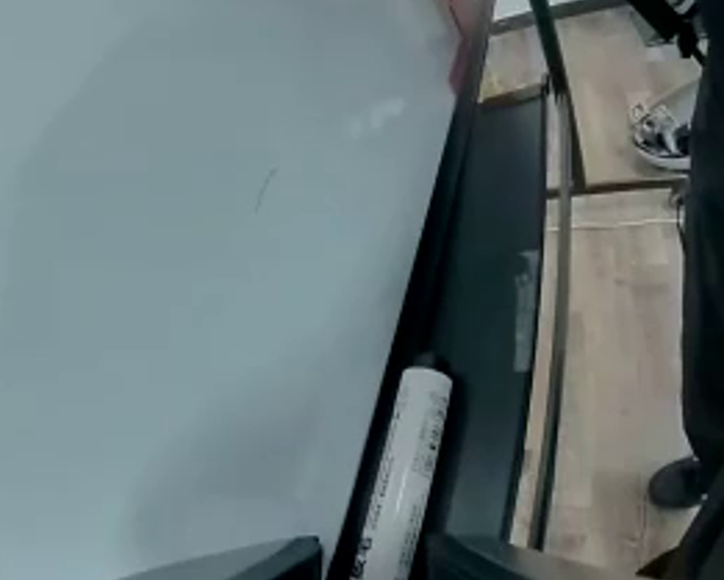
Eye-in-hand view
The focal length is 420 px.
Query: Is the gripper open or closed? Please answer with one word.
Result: Open
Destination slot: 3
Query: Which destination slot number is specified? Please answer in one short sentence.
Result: The specified destination slot is 3.
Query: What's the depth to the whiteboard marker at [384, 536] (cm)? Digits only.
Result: 10.9
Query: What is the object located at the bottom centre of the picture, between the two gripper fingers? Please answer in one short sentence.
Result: It is a white cylindrical object with dark printed text, resembling a marker.
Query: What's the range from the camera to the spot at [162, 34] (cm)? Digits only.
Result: 8.3
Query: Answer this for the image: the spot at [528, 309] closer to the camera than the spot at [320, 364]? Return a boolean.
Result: False
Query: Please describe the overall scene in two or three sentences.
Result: A large, smooth, pale surface resembling a whiteboard fills the left side of the view, with a dark ledge along its edge holding a white cylindrical object. The dark tips of a gripper are visible at the bottom. On the right, there is a light wood-look floor, and part of a person in dark trousers and a dark shoe can be seen.
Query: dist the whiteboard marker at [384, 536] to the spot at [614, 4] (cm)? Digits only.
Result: 229.1
